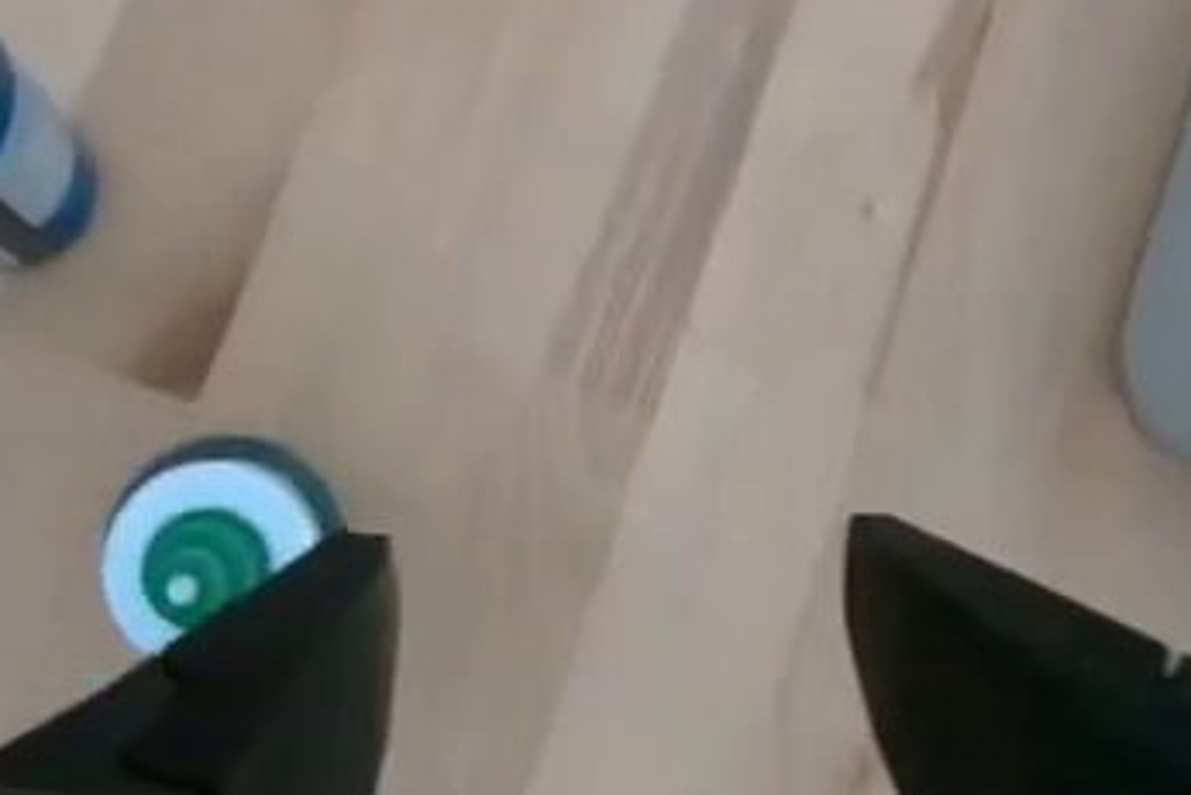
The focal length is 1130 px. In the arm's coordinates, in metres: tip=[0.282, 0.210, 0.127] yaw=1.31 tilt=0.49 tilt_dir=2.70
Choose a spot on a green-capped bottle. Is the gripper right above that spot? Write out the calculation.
Green-capped bottle: pixel (211, 542)
Where the gripper would land: (507, 533)
Gap right in the image: about -0.045 m
Gap up in the image: about 0.001 m
Image right, in the arm's axes = (cos(yaw), sin(yaw)) = (cos(1.31), sin(1.31)) = (0.258, 0.966)
Image up, in the arm's axes = (-sin(yaw), cos(yaw)) = (-0.966, 0.258)
Move = gap right * image right + gap up * image up = -0.045 * (0.258, 0.966) + 0.001 * (-0.966, 0.258) = (-0.013, -0.043) m
Target = tip + move = (0.282, 0.210) + (-0.013, -0.043) = (0.269, 0.167) m
Length of the move = sqrt((-0.013)^2 + (-0.043)^2) = 0.045 m
Lined up (within 0.02 m)? 0.045 >= 0.02, so no
